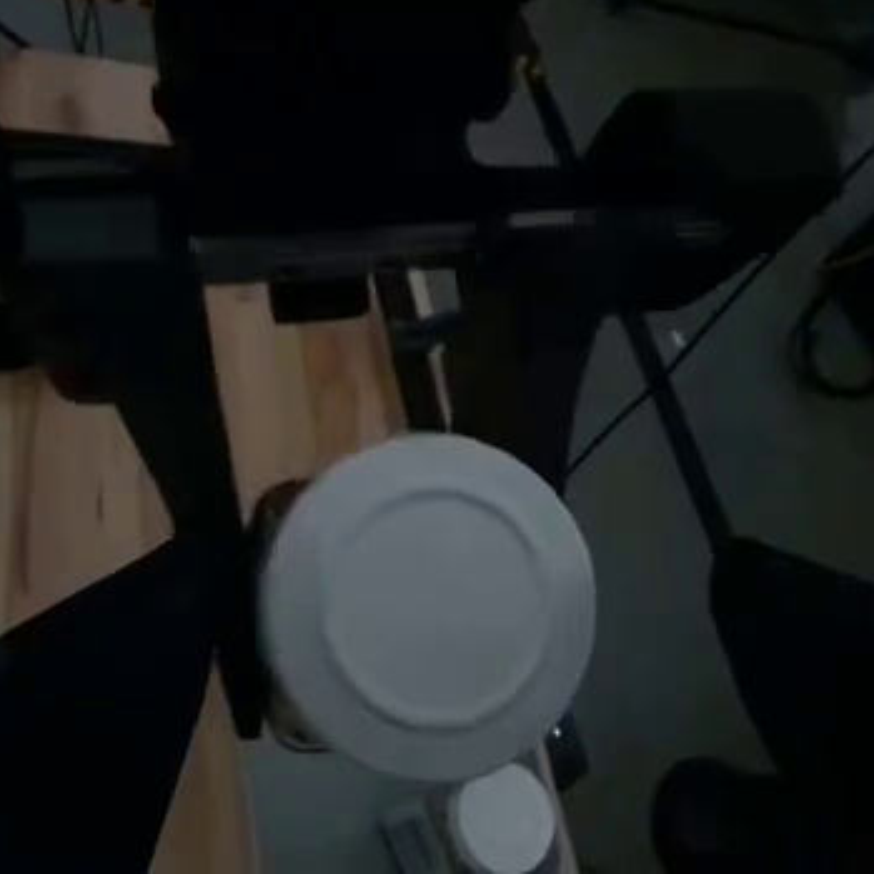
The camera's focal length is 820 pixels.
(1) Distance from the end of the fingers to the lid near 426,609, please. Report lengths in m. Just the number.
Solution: 0.01
